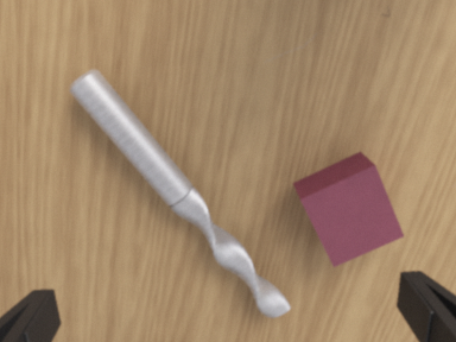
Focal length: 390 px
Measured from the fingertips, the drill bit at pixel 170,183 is 5.1 cm away.
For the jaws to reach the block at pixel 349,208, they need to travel 4.5 cm to the right, 0.4 cm up and 4.3 cm forward.
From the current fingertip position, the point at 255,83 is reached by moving 1.1 cm to the right, 4.7 cm up and 5.7 cm forward.
